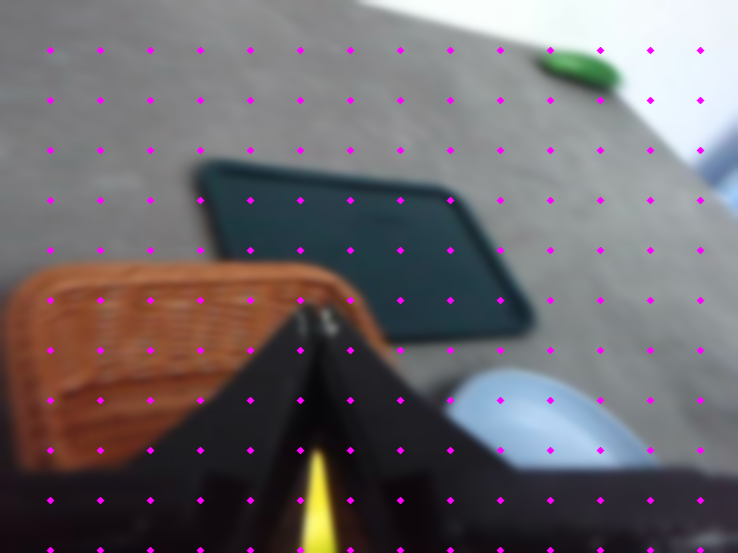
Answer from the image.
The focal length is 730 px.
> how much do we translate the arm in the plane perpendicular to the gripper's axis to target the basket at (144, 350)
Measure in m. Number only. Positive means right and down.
(-0.087, +0.141)
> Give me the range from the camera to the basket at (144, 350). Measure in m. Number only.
0.376
